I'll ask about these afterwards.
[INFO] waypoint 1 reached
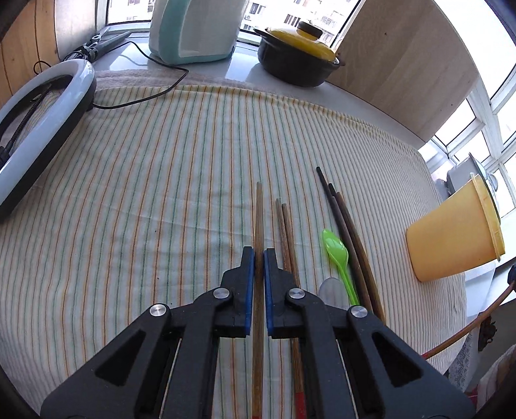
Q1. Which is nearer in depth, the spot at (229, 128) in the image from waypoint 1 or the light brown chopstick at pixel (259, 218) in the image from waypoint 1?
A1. the light brown chopstick at pixel (259, 218) in the image from waypoint 1

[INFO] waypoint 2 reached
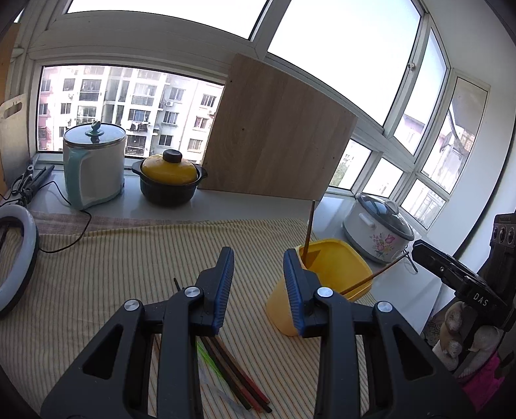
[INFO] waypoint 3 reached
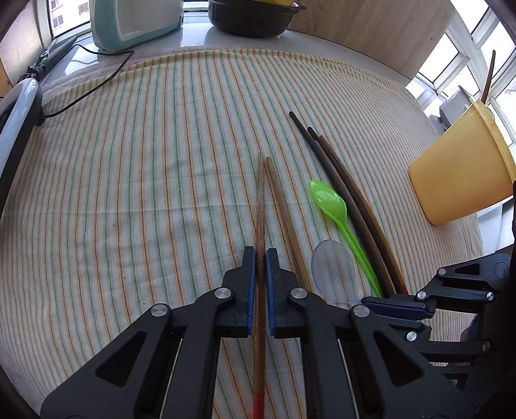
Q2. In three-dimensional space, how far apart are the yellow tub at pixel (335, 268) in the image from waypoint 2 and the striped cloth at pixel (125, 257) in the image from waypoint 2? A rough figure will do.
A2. about 39 centimetres

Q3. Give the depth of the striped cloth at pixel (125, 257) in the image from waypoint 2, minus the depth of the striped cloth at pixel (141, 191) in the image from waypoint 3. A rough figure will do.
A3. 18 centimetres

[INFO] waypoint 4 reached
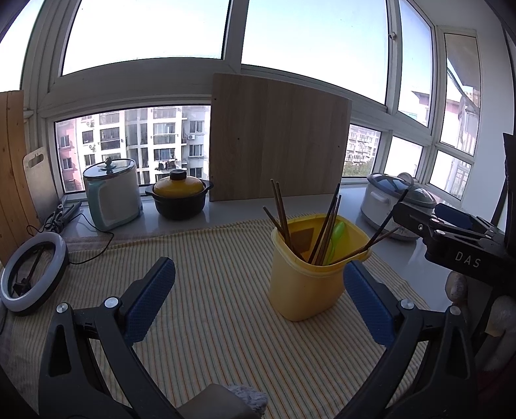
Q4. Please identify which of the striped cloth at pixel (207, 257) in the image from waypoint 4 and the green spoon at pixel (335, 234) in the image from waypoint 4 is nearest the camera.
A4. the green spoon

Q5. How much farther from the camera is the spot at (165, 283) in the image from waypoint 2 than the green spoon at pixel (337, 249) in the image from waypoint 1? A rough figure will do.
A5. 12 centimetres

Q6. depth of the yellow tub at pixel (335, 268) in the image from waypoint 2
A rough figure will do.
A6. about 36 centimetres

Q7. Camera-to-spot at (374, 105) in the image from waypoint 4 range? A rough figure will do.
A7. about 83 centimetres

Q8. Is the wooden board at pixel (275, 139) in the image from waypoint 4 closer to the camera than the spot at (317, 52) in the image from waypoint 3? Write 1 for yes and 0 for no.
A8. 0

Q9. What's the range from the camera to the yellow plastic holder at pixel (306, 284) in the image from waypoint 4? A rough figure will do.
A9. about 24 centimetres

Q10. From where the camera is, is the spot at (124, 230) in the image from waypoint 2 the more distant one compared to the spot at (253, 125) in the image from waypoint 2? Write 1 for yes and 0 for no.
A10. 0

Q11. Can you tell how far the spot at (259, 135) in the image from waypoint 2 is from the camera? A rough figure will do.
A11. about 58 centimetres

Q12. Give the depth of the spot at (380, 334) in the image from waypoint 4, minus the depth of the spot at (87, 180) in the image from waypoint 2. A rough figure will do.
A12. -24 centimetres

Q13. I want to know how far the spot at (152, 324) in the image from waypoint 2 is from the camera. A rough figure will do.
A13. about 6 centimetres

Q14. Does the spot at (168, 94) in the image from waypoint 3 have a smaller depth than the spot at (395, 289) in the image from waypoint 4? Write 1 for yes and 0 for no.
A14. 1

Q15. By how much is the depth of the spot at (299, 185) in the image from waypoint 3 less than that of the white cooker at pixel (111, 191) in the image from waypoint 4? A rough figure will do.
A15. 25 centimetres

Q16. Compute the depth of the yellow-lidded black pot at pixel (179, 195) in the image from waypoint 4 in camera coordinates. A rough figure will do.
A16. about 49 centimetres

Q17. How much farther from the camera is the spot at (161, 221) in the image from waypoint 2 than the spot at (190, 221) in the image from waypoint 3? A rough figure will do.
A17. 30 centimetres

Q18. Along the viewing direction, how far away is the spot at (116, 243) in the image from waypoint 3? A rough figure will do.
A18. about 11 centimetres

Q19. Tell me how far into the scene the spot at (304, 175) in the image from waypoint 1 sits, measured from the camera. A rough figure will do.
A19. about 22 centimetres

